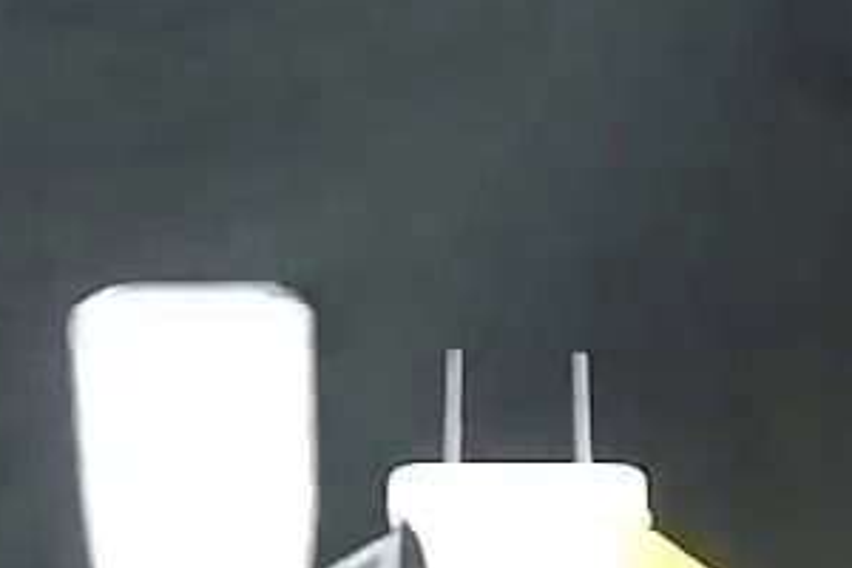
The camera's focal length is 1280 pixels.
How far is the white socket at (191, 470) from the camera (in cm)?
19.8
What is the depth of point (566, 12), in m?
0.220
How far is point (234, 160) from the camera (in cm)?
20.4
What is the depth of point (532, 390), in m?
0.230
